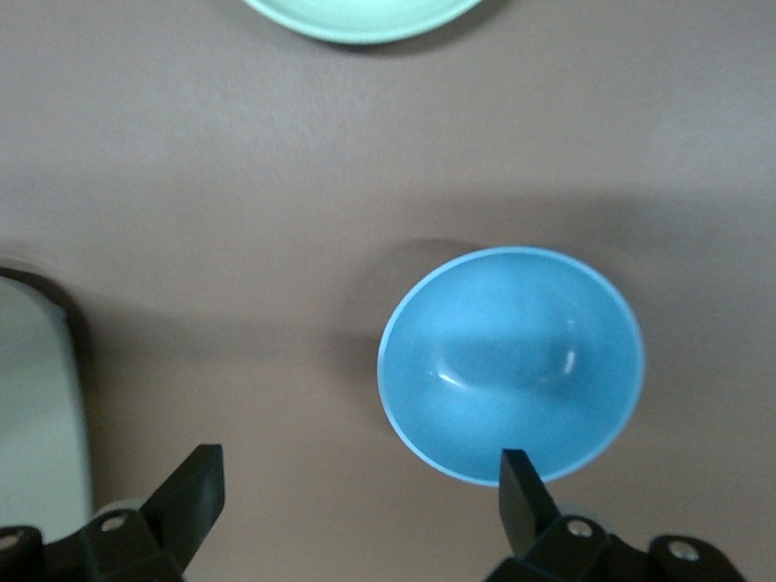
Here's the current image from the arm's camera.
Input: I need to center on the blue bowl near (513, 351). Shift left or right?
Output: Right.
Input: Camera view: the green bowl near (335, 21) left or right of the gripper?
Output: Left.
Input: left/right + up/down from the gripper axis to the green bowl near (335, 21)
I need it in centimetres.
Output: Left: 1.9 centimetres, then up: 19.7 centimetres.
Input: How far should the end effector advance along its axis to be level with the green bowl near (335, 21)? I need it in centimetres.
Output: About 9.5 centimetres.
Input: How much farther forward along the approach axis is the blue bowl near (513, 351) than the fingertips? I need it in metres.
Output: About 0.133 metres.
